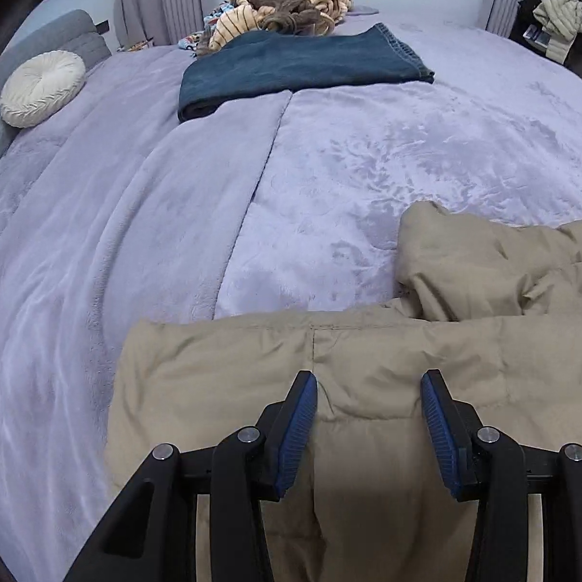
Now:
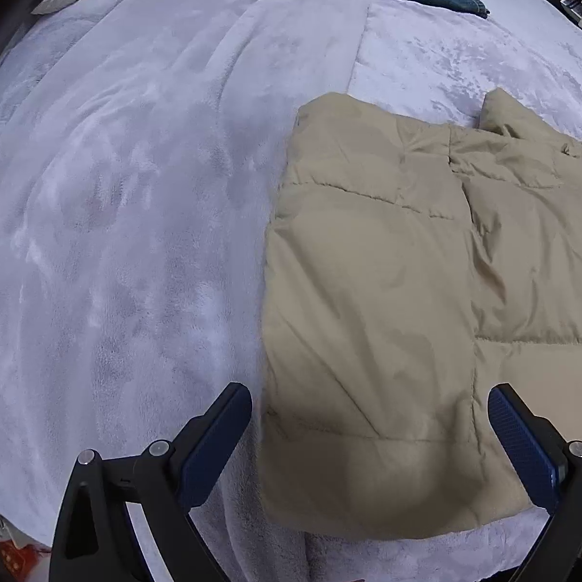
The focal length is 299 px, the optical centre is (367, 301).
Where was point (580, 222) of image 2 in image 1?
hidden
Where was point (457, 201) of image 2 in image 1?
hidden
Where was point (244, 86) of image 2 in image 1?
[123, 280]
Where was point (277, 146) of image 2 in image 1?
hidden
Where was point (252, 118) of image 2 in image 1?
[128, 327]
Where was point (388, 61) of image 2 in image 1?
[290, 192]
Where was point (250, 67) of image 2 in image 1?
[131, 250]
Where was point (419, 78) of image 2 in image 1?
[325, 208]
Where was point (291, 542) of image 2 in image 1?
out of view
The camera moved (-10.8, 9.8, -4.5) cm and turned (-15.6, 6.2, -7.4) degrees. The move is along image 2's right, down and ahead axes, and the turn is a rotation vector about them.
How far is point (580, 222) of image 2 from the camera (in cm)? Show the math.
In image 1: hidden, so can't triangulate
Depth: about 16.8 cm
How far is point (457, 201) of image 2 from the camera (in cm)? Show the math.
In image 1: hidden, so can't triangulate
Depth: about 16.5 cm
